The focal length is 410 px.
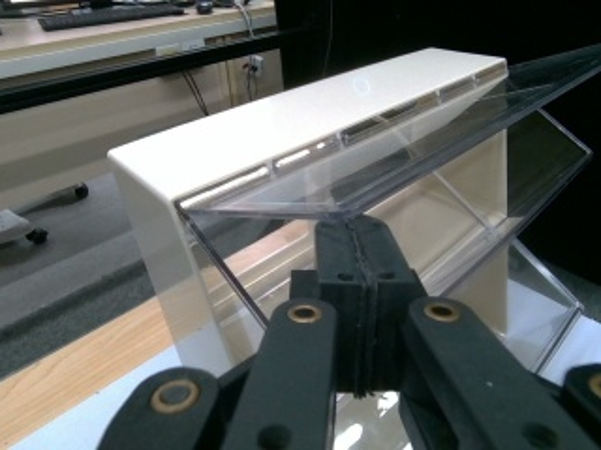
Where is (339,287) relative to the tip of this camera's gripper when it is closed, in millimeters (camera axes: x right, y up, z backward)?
(-3, -5, 33)

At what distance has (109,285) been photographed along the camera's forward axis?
53.03 inches

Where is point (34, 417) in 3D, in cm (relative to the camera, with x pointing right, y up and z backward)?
(-24.0, -17.4, -36.8)

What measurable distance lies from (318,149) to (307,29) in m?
1.140

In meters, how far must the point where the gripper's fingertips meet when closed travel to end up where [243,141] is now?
0.096

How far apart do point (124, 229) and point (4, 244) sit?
0.445m

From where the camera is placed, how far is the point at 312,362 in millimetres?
60

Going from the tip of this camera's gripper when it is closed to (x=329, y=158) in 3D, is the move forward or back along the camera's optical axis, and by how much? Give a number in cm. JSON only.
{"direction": "forward", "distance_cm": 7.4}

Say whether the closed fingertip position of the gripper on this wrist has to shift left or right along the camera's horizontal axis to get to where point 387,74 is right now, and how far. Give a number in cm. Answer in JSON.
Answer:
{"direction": "right", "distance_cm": 4.7}

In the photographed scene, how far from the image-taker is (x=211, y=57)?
3.288 feet

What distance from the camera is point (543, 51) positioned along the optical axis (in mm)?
958

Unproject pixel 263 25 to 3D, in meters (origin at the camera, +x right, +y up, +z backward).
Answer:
(-0.131, 0.717, -1.459)

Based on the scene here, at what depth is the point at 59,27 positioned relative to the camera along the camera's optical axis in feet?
3.938

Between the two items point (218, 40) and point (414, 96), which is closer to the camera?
point (414, 96)

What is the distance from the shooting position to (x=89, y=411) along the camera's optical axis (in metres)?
0.351

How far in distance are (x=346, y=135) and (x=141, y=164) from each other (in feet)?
0.319

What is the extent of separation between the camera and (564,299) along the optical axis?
0.322 meters

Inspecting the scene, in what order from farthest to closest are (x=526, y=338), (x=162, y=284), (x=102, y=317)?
1. (x=102, y=317)
2. (x=526, y=338)
3. (x=162, y=284)

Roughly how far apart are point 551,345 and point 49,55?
1.265m

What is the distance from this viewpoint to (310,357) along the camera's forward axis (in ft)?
0.201

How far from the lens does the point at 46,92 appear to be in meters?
0.810

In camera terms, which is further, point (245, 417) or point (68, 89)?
point (68, 89)

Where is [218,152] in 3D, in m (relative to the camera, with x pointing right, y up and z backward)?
(-0.036, 0.032, -0.180)

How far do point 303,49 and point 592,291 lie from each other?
3.702 ft

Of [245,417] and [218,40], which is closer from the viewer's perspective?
[245,417]

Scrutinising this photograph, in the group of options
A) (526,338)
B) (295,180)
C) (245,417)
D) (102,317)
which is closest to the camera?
(245,417)

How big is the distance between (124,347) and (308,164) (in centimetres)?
34.1
